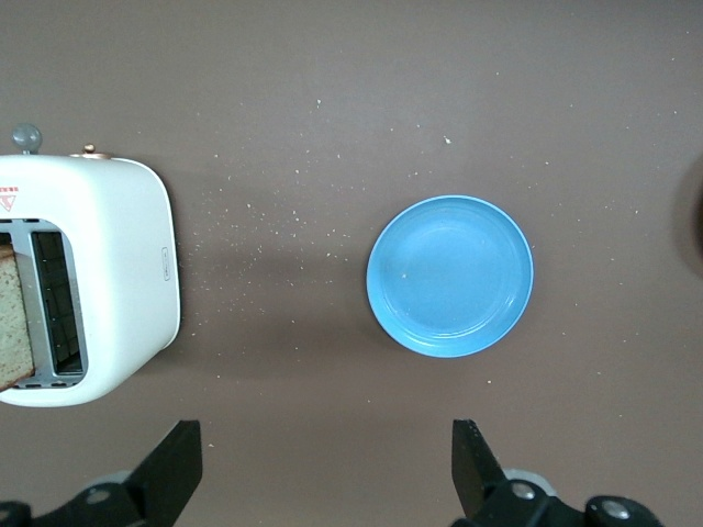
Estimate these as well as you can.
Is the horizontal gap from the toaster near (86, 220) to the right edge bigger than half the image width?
Yes

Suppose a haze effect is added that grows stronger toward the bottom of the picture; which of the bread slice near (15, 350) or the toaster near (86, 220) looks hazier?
The bread slice

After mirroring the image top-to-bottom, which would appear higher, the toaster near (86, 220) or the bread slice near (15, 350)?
The bread slice

